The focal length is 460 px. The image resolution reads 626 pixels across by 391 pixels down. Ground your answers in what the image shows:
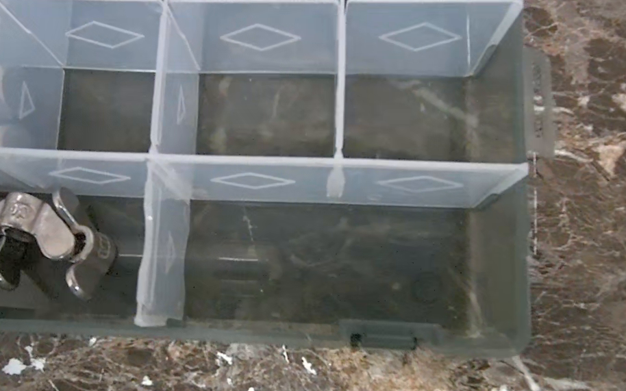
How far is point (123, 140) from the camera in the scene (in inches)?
9.67

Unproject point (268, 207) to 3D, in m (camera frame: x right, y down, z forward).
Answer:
(-0.023, 0.007, 0.236)

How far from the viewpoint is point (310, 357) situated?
21.7 cm

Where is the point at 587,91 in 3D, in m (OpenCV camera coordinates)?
(0.141, -0.048, 0.254)

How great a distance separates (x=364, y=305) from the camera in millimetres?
223

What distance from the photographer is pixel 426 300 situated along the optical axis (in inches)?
8.80

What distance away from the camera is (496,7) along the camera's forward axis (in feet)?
0.663

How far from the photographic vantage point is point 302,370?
216mm

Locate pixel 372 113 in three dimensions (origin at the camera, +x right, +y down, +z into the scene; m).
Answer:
(0.031, -0.038, 0.249)

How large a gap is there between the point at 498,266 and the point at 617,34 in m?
0.145

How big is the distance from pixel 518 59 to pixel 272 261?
136 mm

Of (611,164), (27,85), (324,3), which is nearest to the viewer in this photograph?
(324,3)

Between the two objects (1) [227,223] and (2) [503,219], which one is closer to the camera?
(2) [503,219]

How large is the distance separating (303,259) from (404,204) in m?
0.055

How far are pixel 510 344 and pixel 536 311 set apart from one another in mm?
60

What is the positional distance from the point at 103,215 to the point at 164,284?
69mm

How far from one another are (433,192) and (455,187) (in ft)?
0.040

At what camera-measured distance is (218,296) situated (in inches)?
8.79

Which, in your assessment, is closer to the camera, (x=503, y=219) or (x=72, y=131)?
(x=503, y=219)

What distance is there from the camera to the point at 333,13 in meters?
0.205

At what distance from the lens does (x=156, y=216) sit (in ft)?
0.596

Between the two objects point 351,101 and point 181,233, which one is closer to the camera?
point 181,233

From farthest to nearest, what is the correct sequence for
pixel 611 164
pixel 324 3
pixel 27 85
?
pixel 611 164 > pixel 27 85 > pixel 324 3
